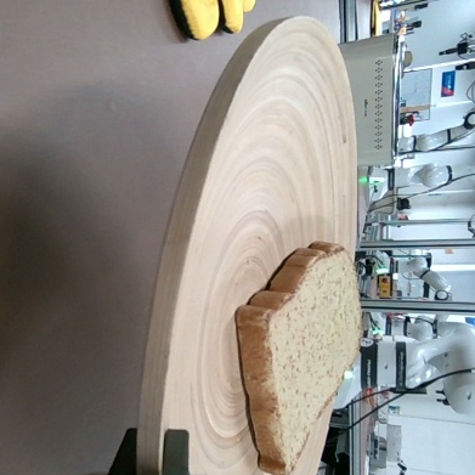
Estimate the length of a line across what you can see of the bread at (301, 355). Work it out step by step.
True size ≈ 11.1 cm
Edges: (291, 253), (309, 435)
Apparent size = √((309 - 291)² + (435 - 253)²) = 183 px
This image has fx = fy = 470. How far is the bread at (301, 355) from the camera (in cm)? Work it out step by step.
Depth = focal length × true size / apparent size = 470 × 11.1 / 183 = 28.5 cm
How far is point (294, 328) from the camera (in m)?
0.26
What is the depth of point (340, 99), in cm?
26.9
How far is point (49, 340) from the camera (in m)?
0.28
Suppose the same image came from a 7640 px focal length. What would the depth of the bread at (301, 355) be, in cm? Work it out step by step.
Depth = focal length × true size / apparent size = 7640 × 11.1 / 183 = 463.4 cm
